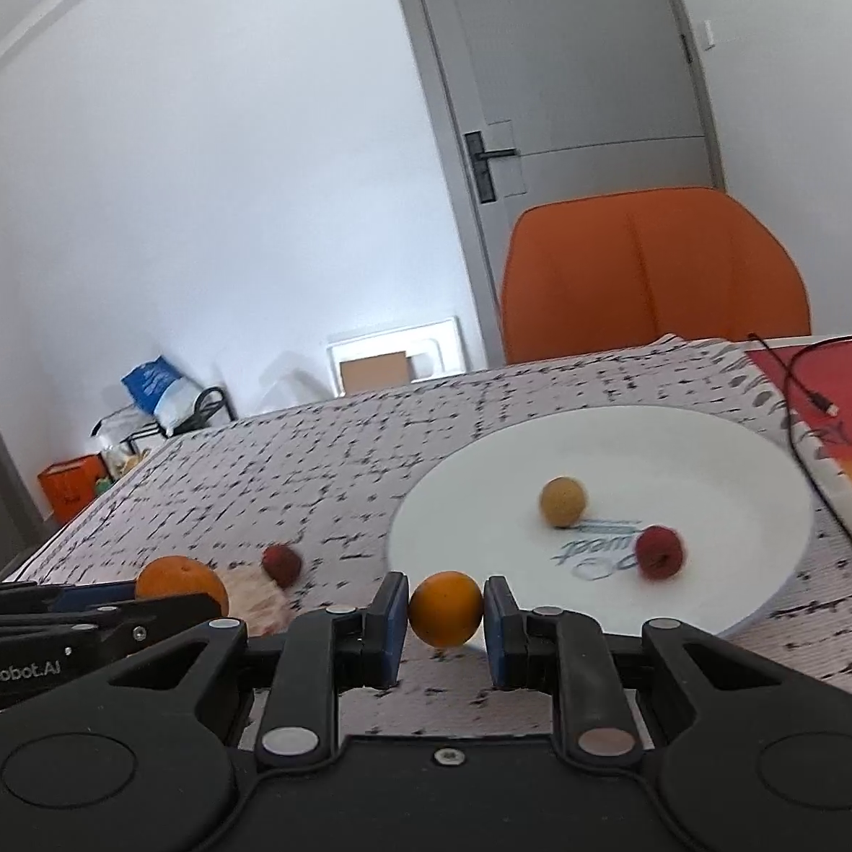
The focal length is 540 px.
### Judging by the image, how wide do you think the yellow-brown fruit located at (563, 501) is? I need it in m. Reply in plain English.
My estimate is 0.027 m.

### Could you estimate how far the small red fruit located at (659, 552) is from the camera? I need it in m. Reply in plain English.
Approximately 0.226 m.

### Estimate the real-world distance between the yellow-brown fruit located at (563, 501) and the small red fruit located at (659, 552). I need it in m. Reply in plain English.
Looks like 0.068 m.

